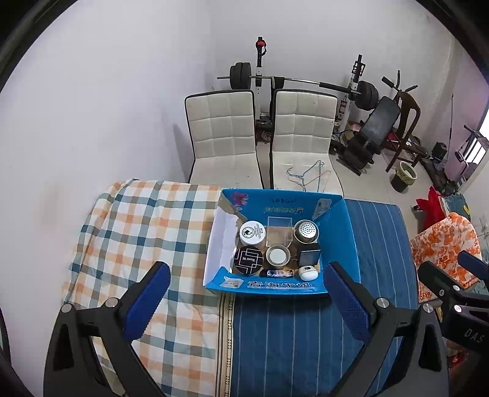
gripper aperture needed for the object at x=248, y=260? ~6.7 cm.
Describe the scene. A table covered with patterned cloths holds an open box of small items, with two dark robot grippers reaching in from the sides. Behind the table are two white padded chairs. Exercise equipment stands against the back wall.
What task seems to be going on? The robot seems to be handling or sorting small items in an open box.
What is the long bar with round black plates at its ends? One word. Barbell
